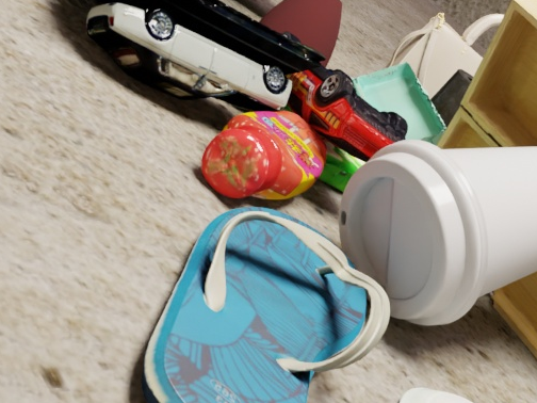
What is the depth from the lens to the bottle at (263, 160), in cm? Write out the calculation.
Opposite edges: (203, 155), (325, 155)
True size parallel to the image plane: about 9.1 cm
Apparent size = 325 - 203 = 122 px
Focal length: about 980 px
Depth = focal length * true size / apparent size = 980 * 9.1 / 122 = 73.1 cm
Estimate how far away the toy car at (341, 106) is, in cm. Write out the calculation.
Opposite edges: (291, 73), (385, 146)
True size parallel to the image plane: about 10.2 cm
Apparent size = sqrt((385 - 291)^2 + (146 - 73)^2) = 119 px
Depth = focal length * true size / apparent size = 980 * 10.2 / 119 = 84.0 cm
